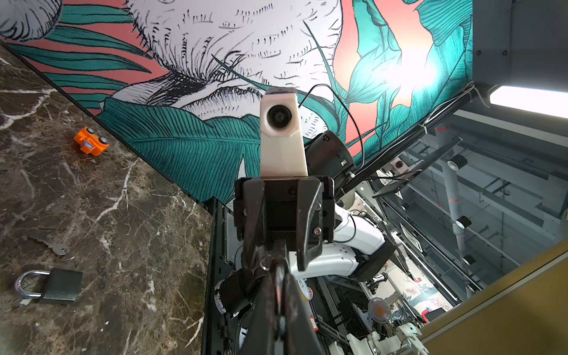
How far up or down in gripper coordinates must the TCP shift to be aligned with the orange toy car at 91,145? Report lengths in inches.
down 1.2 in

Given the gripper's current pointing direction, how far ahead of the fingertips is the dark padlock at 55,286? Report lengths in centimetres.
roughly 8.0 cm

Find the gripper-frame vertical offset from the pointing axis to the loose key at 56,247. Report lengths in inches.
down 3.8 in

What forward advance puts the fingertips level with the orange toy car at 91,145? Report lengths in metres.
roughly 0.270 m

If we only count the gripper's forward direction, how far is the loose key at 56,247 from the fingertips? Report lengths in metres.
roughly 0.118 m

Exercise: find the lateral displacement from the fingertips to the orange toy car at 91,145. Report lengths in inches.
left 12.6 in

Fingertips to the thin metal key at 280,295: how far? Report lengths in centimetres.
roughly 1.4 cm

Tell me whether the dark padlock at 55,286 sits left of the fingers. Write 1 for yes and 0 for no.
1

